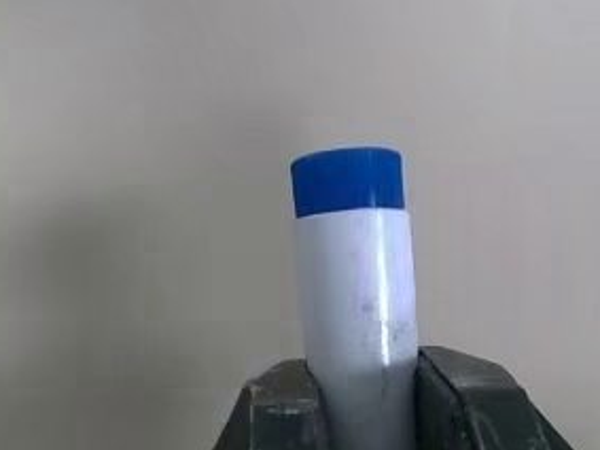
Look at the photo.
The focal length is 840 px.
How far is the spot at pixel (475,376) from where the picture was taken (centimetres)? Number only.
8.5
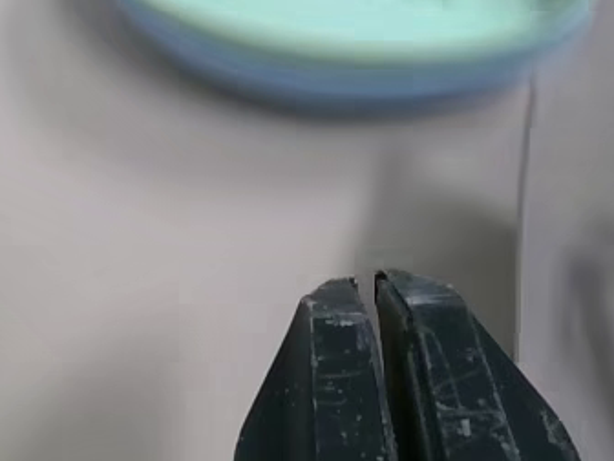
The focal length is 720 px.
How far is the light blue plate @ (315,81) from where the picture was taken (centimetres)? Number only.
20.2
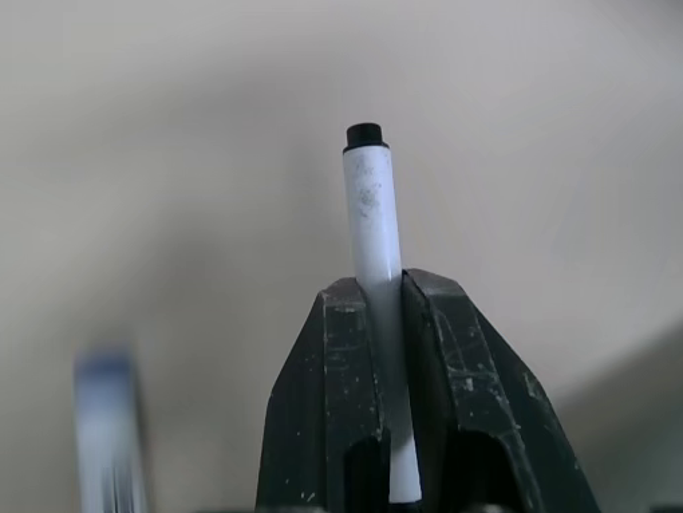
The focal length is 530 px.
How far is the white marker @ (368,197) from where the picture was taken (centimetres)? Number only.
9.7
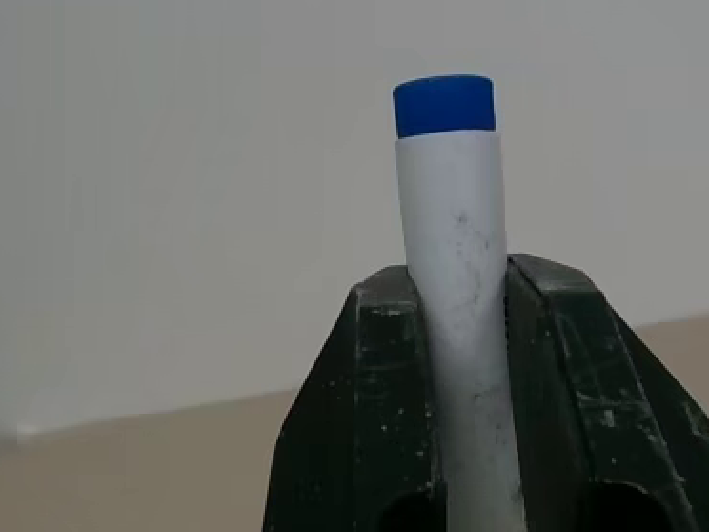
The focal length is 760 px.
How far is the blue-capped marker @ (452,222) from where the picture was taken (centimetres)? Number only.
8.9
